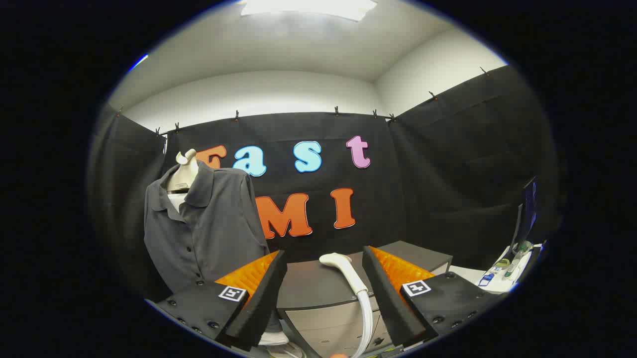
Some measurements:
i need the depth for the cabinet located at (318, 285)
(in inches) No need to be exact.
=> About 15 inches.
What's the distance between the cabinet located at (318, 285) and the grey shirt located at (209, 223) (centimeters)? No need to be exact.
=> About 38 centimeters.
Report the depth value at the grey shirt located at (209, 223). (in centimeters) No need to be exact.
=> About 35 centimeters.
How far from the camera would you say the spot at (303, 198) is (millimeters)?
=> About 1094 millimeters.
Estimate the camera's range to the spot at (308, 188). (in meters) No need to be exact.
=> About 1.14 meters.
